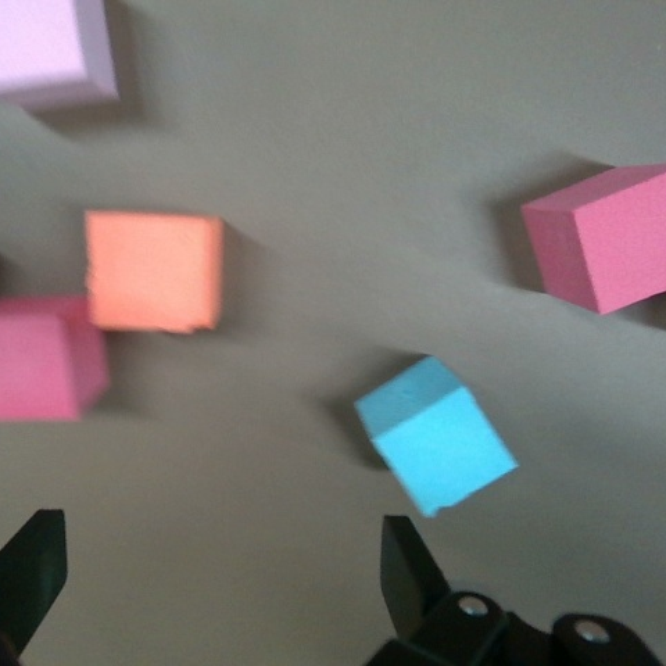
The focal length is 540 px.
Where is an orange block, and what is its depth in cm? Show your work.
Position in the image: (153, 262)
Endpoints: (150, 329), (155, 214)
Apparent size = √((155 − 150)² + (329 − 214)²) = 115 px
Physical size ≈ 6.0 cm
Distance from the camera = focal length × physical size ÷ apparent size = 540 × 6.0 ÷ 115 = 28.2 cm
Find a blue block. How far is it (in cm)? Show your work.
Position in the image: (425, 422)
Endpoints: (395, 377), (470, 492)
Apparent size = √((470 − 395)² + (492 − 377)²) = 137 px
Physical size ≈ 8.0 cm
Distance from the camera = focal length × physical size ÷ apparent size = 540 × 8.0 ÷ 137 = 31.5 cm
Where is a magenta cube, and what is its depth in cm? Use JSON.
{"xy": [29, 353], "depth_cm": 29.2}
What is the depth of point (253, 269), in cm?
33.6
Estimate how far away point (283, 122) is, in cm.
31.3
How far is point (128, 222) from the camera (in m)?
0.273
